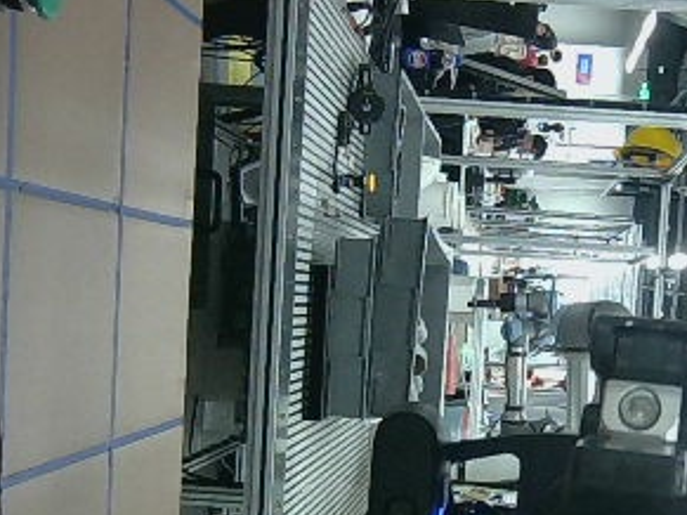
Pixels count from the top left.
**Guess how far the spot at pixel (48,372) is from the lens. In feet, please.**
3.3 ft

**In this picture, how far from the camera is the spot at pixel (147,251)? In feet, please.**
4.0 ft

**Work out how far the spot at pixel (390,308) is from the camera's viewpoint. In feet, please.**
6.5 ft

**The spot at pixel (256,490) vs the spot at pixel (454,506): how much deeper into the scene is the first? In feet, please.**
4.5 ft

